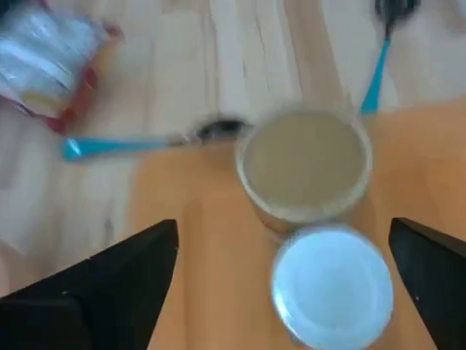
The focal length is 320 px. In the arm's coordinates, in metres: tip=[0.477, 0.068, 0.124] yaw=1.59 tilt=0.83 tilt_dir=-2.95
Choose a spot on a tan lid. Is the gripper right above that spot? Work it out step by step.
Tan lid: pixel (306, 170)
Spot straight below the gripper: (294, 245)
Offset right in the image: about 0.008 m
Offset up in the image: about 0.032 m
Image right, in the arm's axes = (cos(yaw), sin(yaw)) = (cos(1.59), sin(1.59)) = (-0.019, 1.000)
Image up, in the arm's axes = (-sin(yaw), cos(yaw)) = (-1.000, -0.019)
Move = offset right * image right + offset up * image up = 0.008 * (-0.019, 1.000) + 0.032 * (-1.000, -0.019) = (-0.032, 0.007) m
Target = tip + move = (0.477, 0.068) + (-0.032, 0.007) = (0.445, 0.075) m
Distance to move = sqrt((-0.032)^2 + 0.007^2) = 0.033 m
Lined up (within 0.02 m)? 0.033 >= 0.02, so no
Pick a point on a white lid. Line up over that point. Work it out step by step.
White lid: pixel (330, 286)
Spot straight below the gripper: (294, 245)
Offset right in the image: about 0.013 m
Offset up in the image: about -0.016 m
Image right, in the arm's axes = (cos(yaw), sin(yaw)) = (cos(1.59), sin(1.59)) = (-0.019, 1.000)
Image up, in the arm's axes = (-sin(yaw), cos(yaw)) = (-1.000, -0.019)
Move = offset right * image right + offset up * image up = 0.013 * (-0.019, 1.000) + (-0.016) * (-1.000, -0.019) = (0.016, 0.013) m
Target = tip + move = (0.477, 0.068) + (0.016, 0.013) = (0.493, 0.081) m
Distance to move = sqrt(0.016^2 + 0.013^2) = 0.021 m
Lined up before moving (within 0.02 m)? 0.021 >= 0.02, so no
